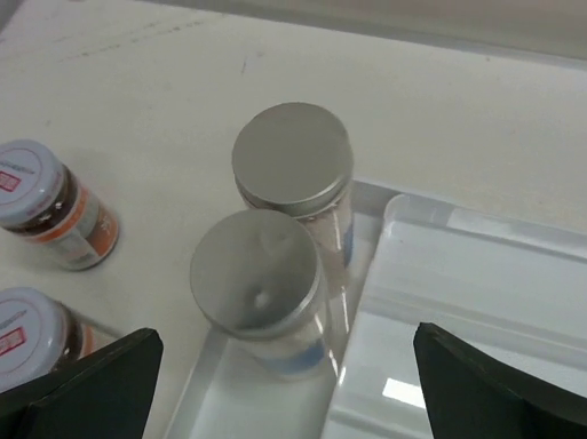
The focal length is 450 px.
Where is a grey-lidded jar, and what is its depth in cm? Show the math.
Location: (258, 279)
Endpoints: (203, 311), (325, 280)
Apparent size = sqrt((325 - 203)^2 + (311 - 280)^2) = 126 px
True size: about 5.4 cm
Distance = focal length * true size / apparent size = 450 * 5.4 / 126 = 19.3 cm
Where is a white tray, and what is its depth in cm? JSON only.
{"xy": [565, 305], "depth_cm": 32.2}
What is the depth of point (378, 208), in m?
0.350
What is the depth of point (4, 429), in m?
0.072
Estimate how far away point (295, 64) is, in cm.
43.3
